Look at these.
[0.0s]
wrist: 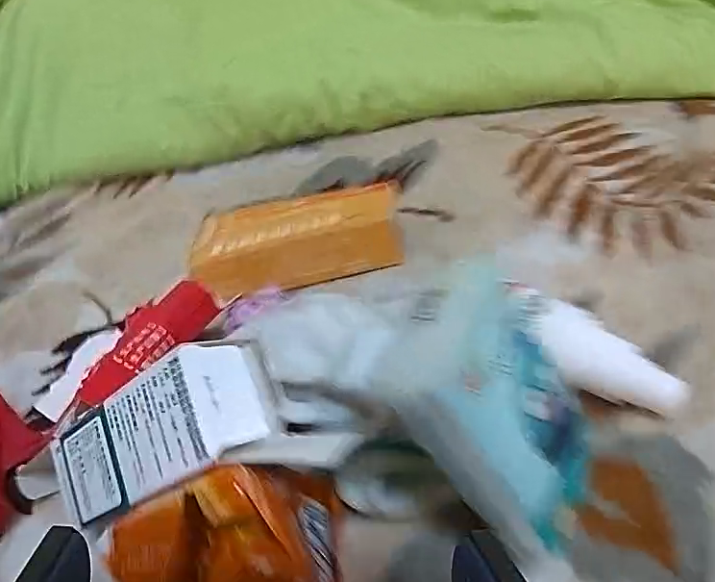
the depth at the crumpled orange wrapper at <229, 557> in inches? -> 5
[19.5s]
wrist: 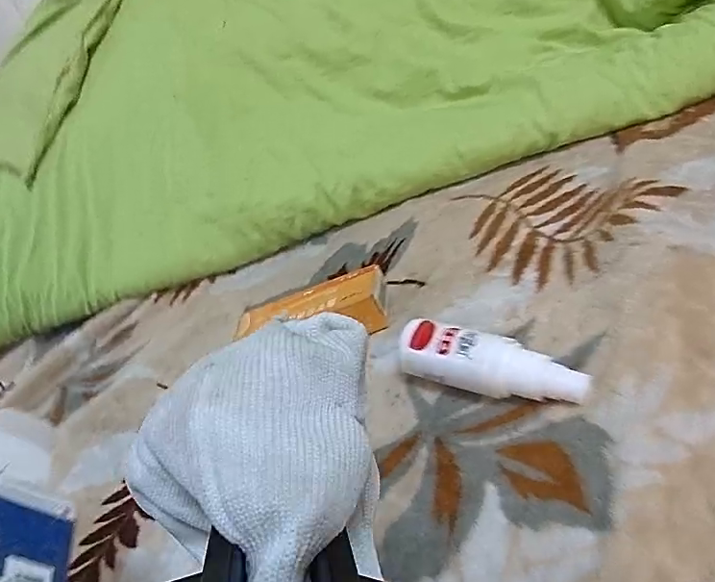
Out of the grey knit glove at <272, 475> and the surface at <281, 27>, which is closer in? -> grey knit glove at <272, 475>
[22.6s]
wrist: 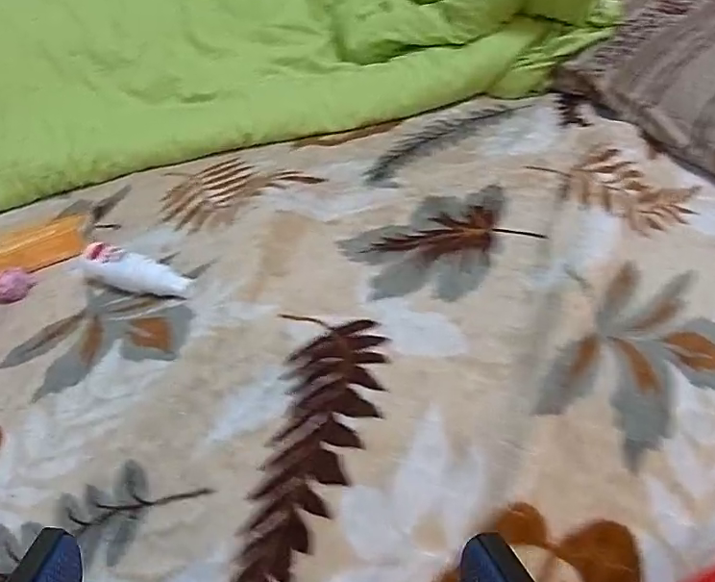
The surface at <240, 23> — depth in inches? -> 26
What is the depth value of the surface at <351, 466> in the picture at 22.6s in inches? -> 11
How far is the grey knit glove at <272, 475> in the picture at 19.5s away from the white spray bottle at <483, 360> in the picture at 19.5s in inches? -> 7
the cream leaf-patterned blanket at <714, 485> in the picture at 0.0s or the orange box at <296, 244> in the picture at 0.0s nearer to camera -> cream leaf-patterned blanket
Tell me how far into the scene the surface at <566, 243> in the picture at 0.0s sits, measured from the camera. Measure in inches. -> 10
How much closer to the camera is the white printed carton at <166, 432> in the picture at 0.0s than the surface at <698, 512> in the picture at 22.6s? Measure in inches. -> 3
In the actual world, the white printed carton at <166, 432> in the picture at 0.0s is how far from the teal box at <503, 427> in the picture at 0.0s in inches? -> 3
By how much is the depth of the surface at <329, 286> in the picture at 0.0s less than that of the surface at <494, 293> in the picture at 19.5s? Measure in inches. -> 3
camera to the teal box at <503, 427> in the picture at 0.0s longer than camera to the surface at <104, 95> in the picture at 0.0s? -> No
